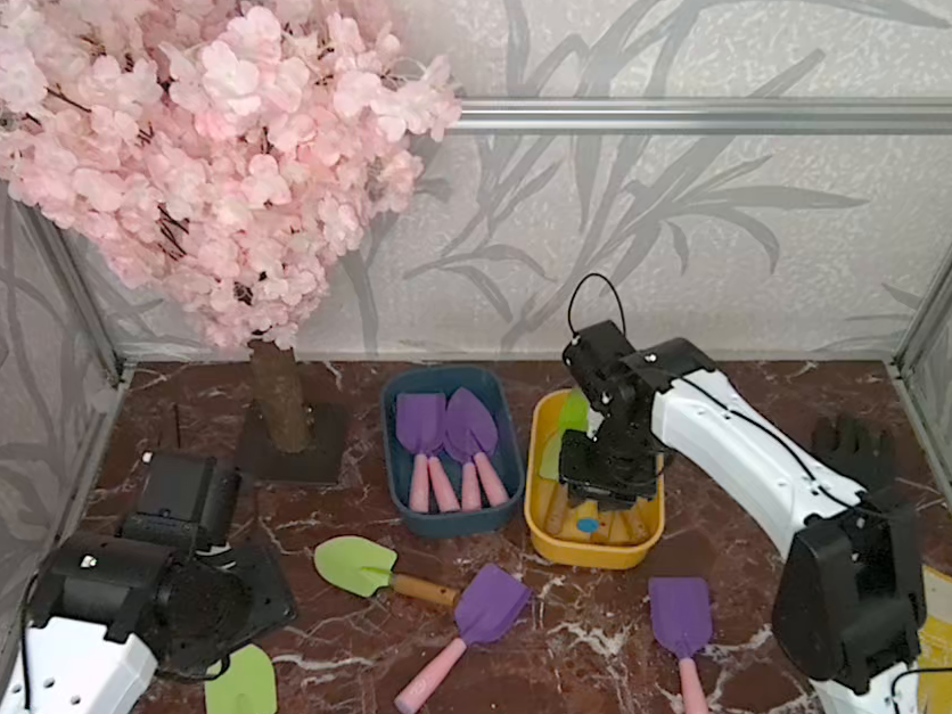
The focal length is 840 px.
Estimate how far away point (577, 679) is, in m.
0.92
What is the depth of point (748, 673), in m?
0.93
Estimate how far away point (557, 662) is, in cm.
93.7
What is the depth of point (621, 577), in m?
1.01
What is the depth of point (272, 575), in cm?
66.7
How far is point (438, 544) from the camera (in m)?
1.04
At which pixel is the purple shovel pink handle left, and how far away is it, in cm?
(418, 419), 113.2 cm
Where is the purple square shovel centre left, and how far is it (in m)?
(448, 499), 1.041 m
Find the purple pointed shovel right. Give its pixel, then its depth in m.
(464, 419), 1.135 m
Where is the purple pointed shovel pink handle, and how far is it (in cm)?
(470, 426), 113.5 cm
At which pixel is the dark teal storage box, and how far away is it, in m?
(493, 386), 1.116 m
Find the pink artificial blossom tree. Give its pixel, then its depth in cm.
(221, 120), 64.9 cm
